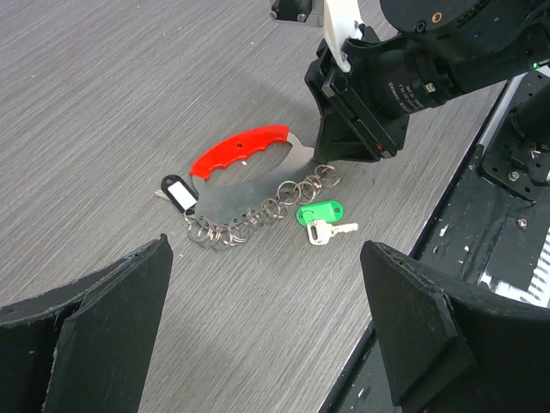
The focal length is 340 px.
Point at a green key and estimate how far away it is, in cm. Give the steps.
Location: (329, 211)
Edges: (296, 216), (343, 209)
Apparent size = √((343 - 296)² + (216 - 209)²) = 48 px
Physical size ≈ 4.9 cm
Distance from the camera = focal length · physical size / apparent size = 340 · 4.9 / 48 = 34.7 cm
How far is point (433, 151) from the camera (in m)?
0.385
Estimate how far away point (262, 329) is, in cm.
29.0
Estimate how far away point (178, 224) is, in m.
0.318
